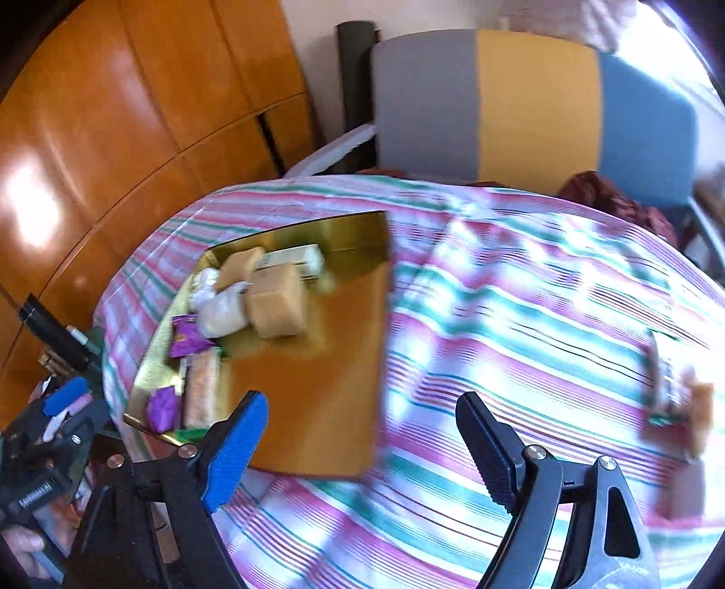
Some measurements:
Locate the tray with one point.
(307, 399)
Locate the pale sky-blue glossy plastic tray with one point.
Not visible
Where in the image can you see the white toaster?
No white toaster in view
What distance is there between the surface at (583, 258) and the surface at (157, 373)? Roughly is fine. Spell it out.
Fifty-four centimetres
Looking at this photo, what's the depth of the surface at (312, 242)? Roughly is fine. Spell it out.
Thirty-five centimetres
